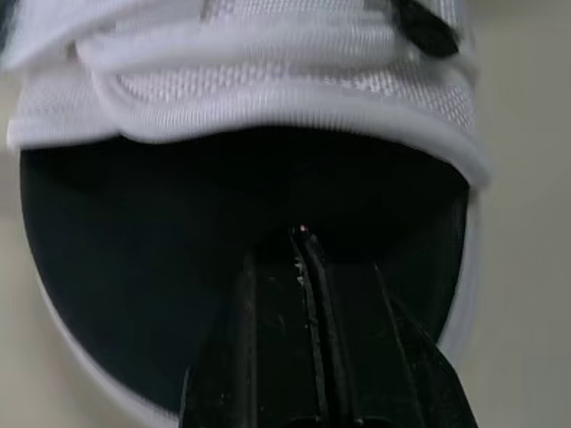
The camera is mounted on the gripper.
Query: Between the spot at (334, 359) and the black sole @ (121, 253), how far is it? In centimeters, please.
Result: around 5.1 cm
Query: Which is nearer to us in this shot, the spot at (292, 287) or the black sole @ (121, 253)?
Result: the spot at (292, 287)
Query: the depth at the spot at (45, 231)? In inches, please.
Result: around 4.2 in
